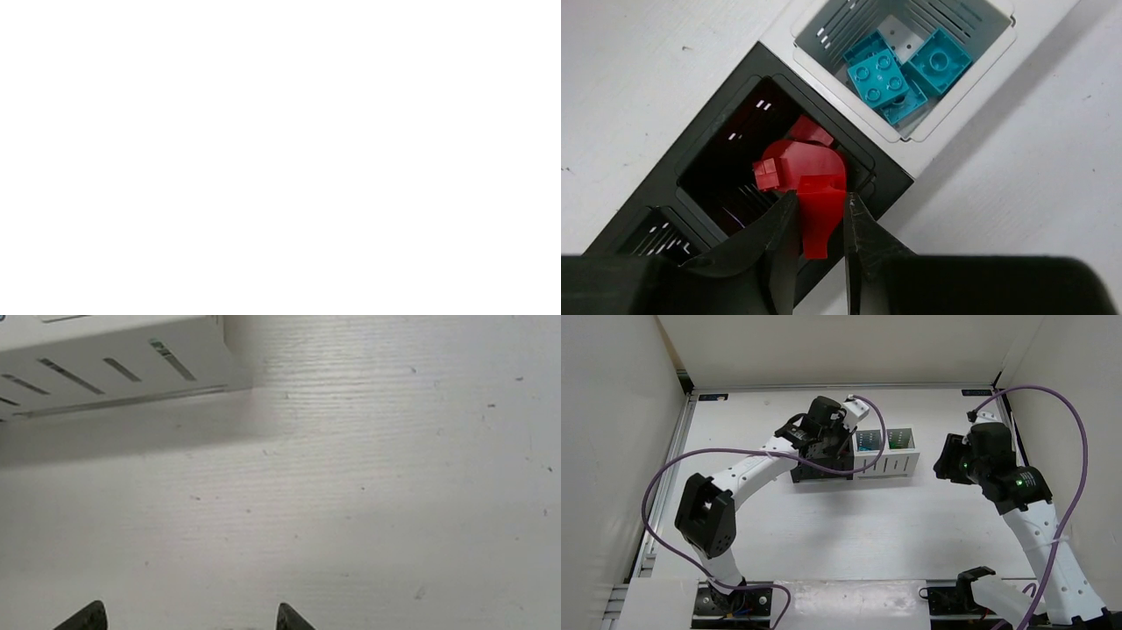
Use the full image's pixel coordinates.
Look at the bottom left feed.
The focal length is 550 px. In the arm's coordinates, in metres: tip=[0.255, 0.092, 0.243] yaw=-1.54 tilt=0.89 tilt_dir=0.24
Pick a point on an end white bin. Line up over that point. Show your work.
End white bin: pixel (114, 349)
Going straight down, the gripper lands at: (288, 571)
Error right in the image ≈ -0.076 m
Error up in the image ≈ 0.117 m
Image right, in the arm's axes = (cos(yaw), sin(yaw)) = (cos(-1.54), sin(-1.54)) = (0.031, -1.000)
Image up, in the arm's axes = (-sin(yaw), cos(yaw)) = (1.000, 0.031)
Move = error right × image right + error up × image up = -0.076 × (0.031, -1.000) + 0.117 × (1.000, 0.031) = (0.115, 0.080) m
Goal = tip + move = (0.255, 0.092) + (0.115, 0.080) = (0.370, 0.172) m
Length of the move = √(0.115² + 0.080²) = 0.140 m
Lined up before moving (within 0.02 m)? 0.140 ≥ 0.02, so no
